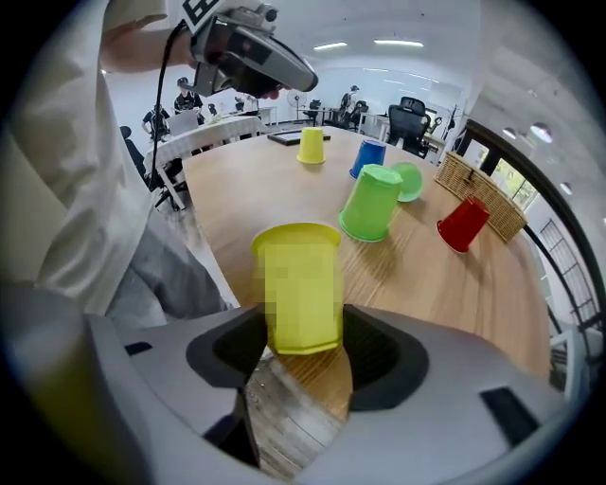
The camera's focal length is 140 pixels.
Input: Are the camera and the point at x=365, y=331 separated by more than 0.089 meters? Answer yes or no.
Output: No.
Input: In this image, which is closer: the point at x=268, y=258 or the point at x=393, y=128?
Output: The point at x=268, y=258.
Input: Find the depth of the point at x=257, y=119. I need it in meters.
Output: About 1.33 meters.
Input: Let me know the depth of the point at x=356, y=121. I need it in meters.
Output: About 3.77 meters.
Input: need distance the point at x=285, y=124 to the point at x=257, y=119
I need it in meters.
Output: About 4.60 meters.
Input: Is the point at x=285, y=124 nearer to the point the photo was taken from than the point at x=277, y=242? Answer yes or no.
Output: No.
